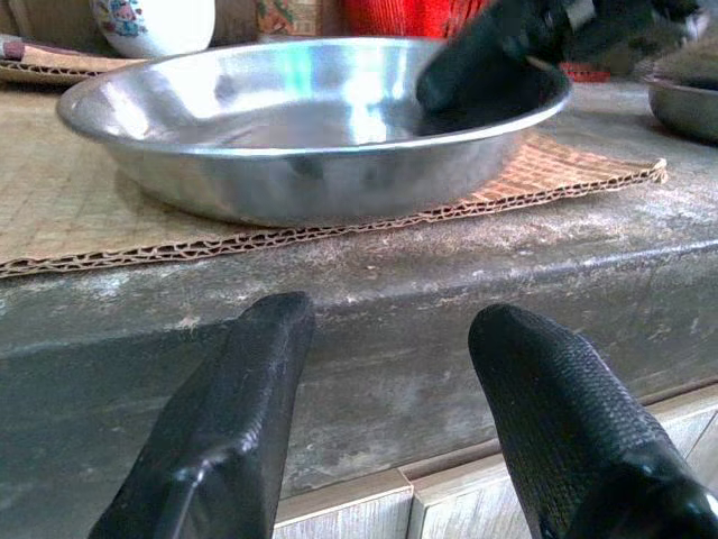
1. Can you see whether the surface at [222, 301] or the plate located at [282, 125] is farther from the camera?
the plate located at [282, 125]
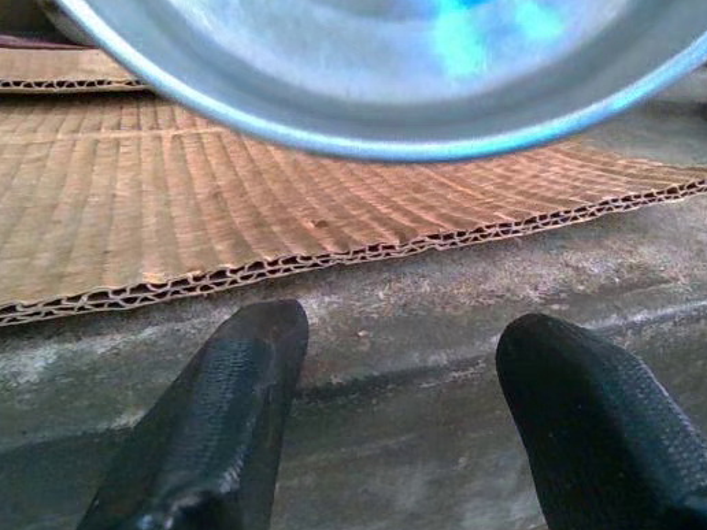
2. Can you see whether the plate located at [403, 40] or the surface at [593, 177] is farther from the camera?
the surface at [593, 177]
